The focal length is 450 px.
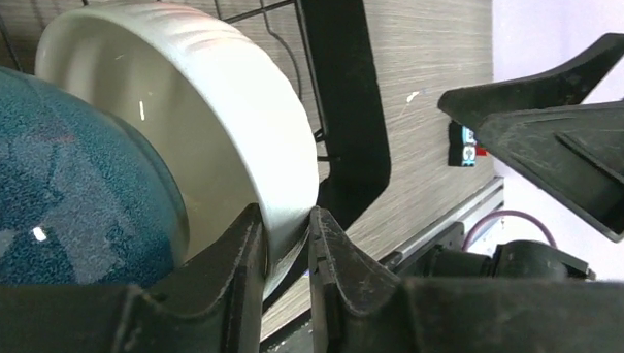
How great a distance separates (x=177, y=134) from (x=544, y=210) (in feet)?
2.308

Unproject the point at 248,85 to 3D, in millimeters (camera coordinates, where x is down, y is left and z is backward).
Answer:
(-25, 18, -120)

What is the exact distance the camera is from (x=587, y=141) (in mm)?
208

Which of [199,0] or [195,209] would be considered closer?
[195,209]

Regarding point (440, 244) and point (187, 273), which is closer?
point (187, 273)

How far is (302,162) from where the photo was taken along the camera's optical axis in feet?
0.438

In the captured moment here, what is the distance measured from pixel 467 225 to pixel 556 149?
435 millimetres

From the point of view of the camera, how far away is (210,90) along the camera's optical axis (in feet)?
0.364

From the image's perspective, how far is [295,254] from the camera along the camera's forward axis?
0.143 meters

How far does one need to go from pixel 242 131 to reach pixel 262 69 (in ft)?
0.077

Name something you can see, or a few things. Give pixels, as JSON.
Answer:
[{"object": "teal bowl", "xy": [10, 181]}]

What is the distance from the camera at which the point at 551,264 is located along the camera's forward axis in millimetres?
429

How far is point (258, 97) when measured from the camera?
0.400 feet

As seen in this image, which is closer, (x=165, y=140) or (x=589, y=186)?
(x=165, y=140)

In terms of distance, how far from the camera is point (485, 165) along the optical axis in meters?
0.690

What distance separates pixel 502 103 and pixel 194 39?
234mm

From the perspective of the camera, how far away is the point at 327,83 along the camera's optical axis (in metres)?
0.295

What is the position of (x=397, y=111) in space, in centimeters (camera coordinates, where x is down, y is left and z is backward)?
(-6.5, -8.6, -45.3)
